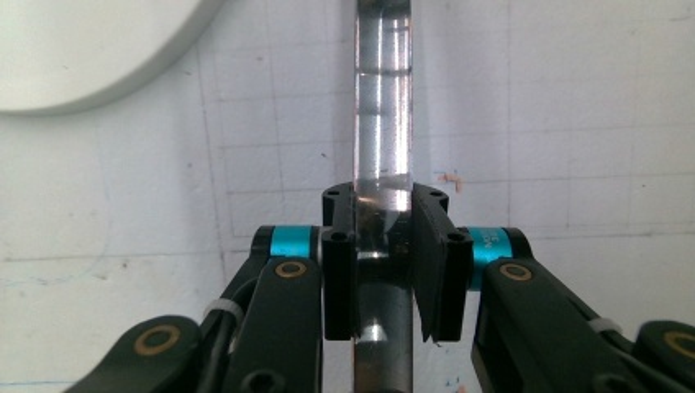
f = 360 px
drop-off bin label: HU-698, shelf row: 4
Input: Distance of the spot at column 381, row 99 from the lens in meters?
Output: 0.094
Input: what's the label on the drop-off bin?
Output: The drop-off bin label is HU-698.
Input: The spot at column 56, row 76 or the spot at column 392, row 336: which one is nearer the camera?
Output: spot at column 392, row 336
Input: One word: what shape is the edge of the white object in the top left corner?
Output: Curved
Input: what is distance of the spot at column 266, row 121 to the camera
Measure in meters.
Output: 0.149
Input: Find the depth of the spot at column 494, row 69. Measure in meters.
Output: 0.139
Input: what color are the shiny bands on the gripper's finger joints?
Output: Teal blue
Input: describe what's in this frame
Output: A black two-jaw gripper is closed around a long, shiny, clear or metallic-looking bar over a white surface with faint grid lines, with part of a white rounded object at the top left.
